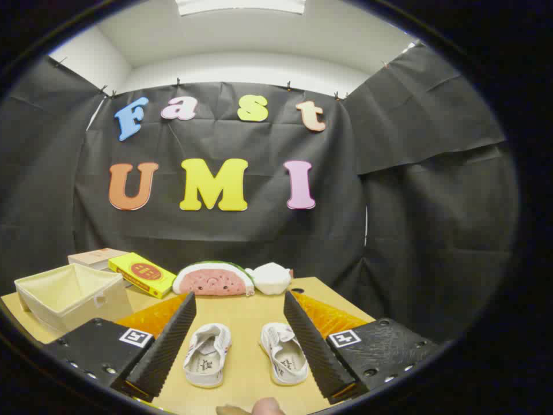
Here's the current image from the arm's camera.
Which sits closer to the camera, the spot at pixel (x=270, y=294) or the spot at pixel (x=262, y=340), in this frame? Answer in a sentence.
The spot at pixel (x=262, y=340) sits closer.
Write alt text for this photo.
Fisheye view of a gripper over a table with white shoes, boxes and a watermelon-patterned item, with colorful letters reading "Fast UMI" on a black backdrop.
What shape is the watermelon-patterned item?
A half-circle, like a slice
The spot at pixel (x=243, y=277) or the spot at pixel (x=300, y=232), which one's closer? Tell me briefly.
Closer: the spot at pixel (x=243, y=277)
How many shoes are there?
Two
